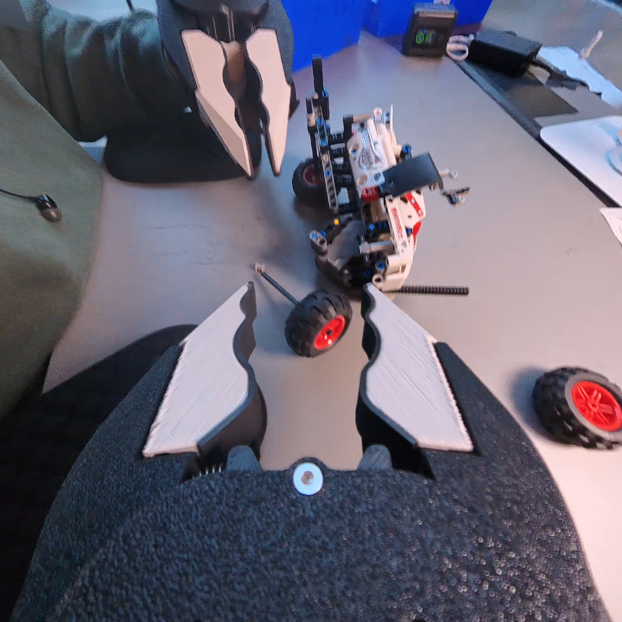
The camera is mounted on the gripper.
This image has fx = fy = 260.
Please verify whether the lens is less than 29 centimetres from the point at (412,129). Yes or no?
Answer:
No.
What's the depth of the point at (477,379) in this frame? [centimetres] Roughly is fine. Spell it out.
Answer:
Eight centimetres.
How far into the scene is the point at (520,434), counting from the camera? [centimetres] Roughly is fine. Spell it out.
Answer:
Six centimetres.
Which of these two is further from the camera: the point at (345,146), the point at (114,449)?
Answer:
The point at (345,146).
